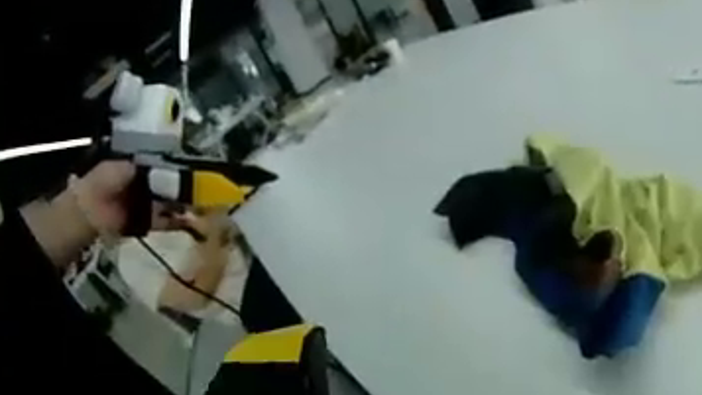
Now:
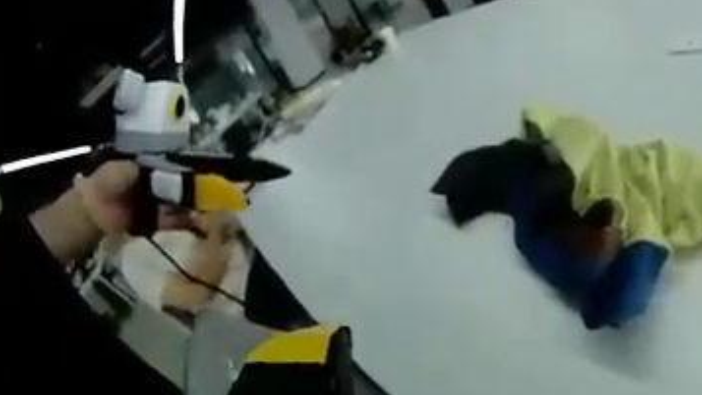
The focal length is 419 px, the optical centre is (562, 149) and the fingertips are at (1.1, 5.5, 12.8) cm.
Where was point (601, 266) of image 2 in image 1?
[600, 296]
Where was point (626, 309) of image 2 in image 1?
[620, 340]
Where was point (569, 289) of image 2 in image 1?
[567, 318]
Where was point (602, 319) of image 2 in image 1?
[598, 349]
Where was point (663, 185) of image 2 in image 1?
[662, 219]
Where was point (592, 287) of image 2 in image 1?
[591, 317]
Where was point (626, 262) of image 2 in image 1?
[624, 293]
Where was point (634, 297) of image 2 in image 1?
[628, 329]
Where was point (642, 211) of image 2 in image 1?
[640, 243]
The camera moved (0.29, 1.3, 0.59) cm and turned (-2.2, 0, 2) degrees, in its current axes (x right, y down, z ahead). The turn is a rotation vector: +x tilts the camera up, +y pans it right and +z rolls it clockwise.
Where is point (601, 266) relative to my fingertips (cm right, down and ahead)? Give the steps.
Match in image 1: (600, 296)
Lens distortion: too large to triangulate
Estimated depth ≈ 27.7 cm
Right of the camera ≈ 2.7 cm
Down from the camera ≈ 8.0 cm
From the fingertips = (right, down, depth) − fingertips = (2.7, 8.0, 27.7) − (1.1, 5.5, 12.8) = (1.6, 2.5, 14.9) cm
Between the fingers? no
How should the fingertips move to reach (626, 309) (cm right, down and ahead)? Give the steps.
Match in image 1: (620, 340)
Lens distortion: too large to triangulate
Estimated depth ≈ 25.5 cm
Right of the camera ≈ 4.1 cm
Down from the camera ≈ 10.4 cm
From the fingertips = (right, down, depth) − fingertips = (4.1, 10.4, 25.5) − (1.1, 5.5, 12.8) = (3.0, 4.9, 12.7) cm
Between the fingers? no
